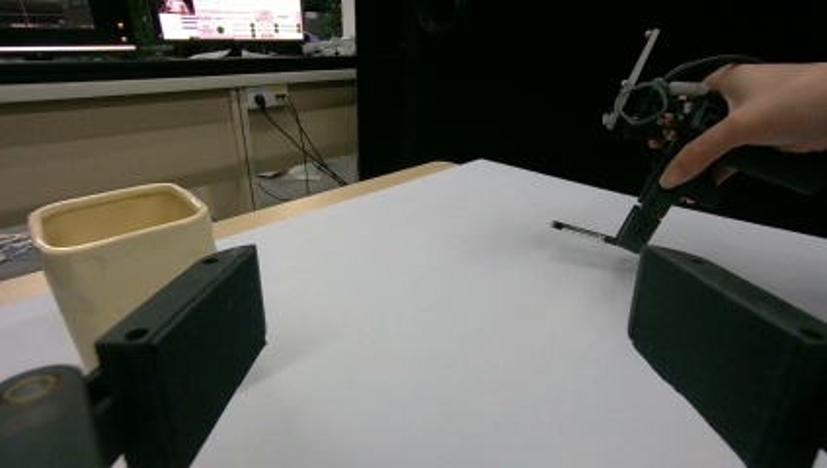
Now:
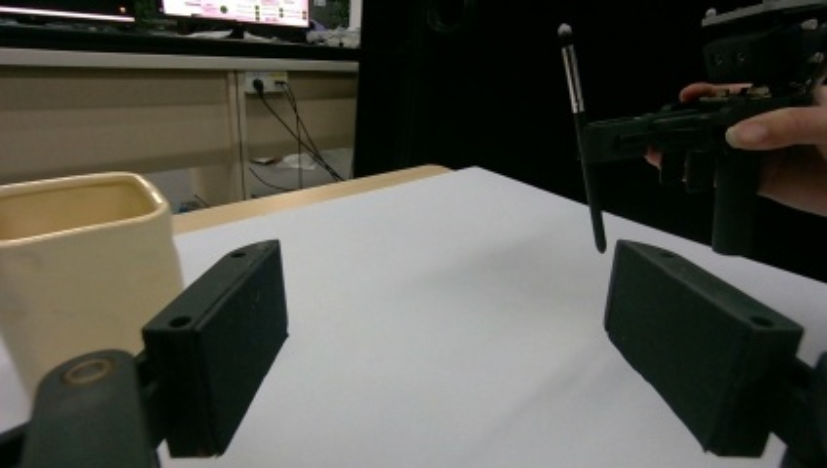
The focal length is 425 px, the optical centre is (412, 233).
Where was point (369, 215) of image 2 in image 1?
[383, 212]
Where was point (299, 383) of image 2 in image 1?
[337, 365]
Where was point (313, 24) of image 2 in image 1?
[307, 36]
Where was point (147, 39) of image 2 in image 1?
[150, 65]
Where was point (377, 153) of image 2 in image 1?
[380, 155]
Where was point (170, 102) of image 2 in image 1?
[176, 124]
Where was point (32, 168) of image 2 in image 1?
[50, 199]
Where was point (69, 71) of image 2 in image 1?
[78, 102]
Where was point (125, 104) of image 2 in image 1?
[134, 129]
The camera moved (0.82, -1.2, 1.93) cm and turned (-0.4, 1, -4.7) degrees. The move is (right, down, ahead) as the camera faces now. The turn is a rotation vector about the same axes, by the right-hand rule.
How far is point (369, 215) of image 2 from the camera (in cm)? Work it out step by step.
Same point in image 1: (383, 212)
Lens distortion: small
With the camera's turn undone = (383, 212) rotated by (0.4, -1, 4.7) degrees = (377, 206)
Shift in y = 206 - 215 = -9 px, too small to triangulate
Estimated depth: about 51.6 cm
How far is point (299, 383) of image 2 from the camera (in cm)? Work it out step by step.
Same point in image 1: (337, 365)
Lens distortion: small
With the camera's turn undone = (337, 365) rotated by (0.4, -1, 4.7) degrees = (319, 355)
Shift in y = 355 - 383 = -28 px
Pixels from centre = 355 - 233 = 122 px
Depth = (focal length * move down - pixels from centre * move ahead) / shift = (425 * (-1.2) - 122 * 1.93) / (-28) = (-510 - 235.46) / (-28) = -745.46 / (-28) = 26.6 cm
